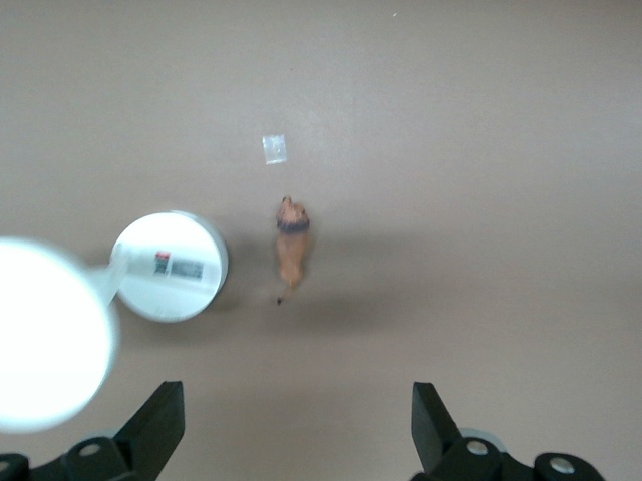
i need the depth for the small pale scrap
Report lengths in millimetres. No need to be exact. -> 435 mm.
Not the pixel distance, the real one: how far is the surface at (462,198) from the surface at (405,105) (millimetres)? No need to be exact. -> 126 mm.
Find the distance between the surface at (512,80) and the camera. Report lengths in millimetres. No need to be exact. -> 435 mm.
